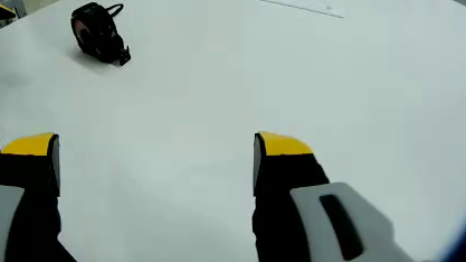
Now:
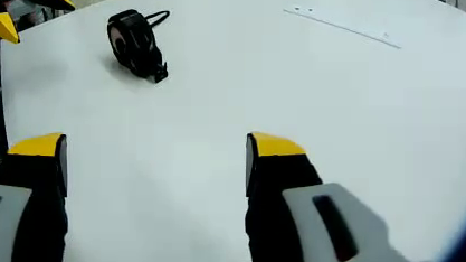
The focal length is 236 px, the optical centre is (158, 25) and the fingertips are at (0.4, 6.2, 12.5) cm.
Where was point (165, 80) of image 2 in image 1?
[129, 62]
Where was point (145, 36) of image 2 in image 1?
[108, 24]
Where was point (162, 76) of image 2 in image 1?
[126, 59]
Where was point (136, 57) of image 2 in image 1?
[101, 45]
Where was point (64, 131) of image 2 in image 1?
[54, 131]
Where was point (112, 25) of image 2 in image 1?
[75, 18]
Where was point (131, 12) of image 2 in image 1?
[92, 5]
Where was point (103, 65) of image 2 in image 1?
[68, 56]
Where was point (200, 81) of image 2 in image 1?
[160, 61]
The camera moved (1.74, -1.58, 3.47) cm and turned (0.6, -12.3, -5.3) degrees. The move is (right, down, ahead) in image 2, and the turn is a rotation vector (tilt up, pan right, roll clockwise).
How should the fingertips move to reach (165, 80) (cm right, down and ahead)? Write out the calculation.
Same point in image 1: (129, 62)
Lens distortion: small
With the camera's turn undone = (129, 62) rotated by (-0.6, 12.3, 5.3) degrees = (176, 64)
Parallax in y = 64 − 80 = -16 px
Pixels from centre = 64 − 25 = 39 px
Depth = (focal length × move down − pixels from centre × move ahead) / parallax = (236 × (-1.58) − 39 × 3.47) / (-16) = (-372.88 − 135.33) / (-16) = -508.21 / (-16) = 31.8 cm
Right of the camera = (x − centre x) × depth / focal length = (165 − 158) × 31.8 / 236 = 0.9 cm
Down from the camera = (y − centre y) × depth / focal length = (80 − 25) × 31.8 / 236 = 7.4 cm
From the fingertips = (right, down, depth) − fingertips = (0.9, 7.4, 31.8) − (0.4, 6.2, 12.5) = (0.5, 1.2, 19.3) cm
Between the fingers? no
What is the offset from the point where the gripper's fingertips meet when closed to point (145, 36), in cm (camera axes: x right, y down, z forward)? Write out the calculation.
Same point in image 1: (108, 24)
Lens distortion: too large to triangulate
Depth by eye ≈ 32.3 cm
Right of the camera = (x − centre x) × depth / focal length = (145 − 158) × 32.3 / 236 = -1.8 cm
Down from the camera = (y − centre y) × depth / focal length = (36 − 25) × 32.3 / 236 = 1.5 cm
From the fingertips = (right, down, depth) − fingertips = (-1.8, 1.5, 32.3) − (0.4, 6.2, 12.5) = (-2.2, -4.7, 19.8) cm
Between the fingers? no
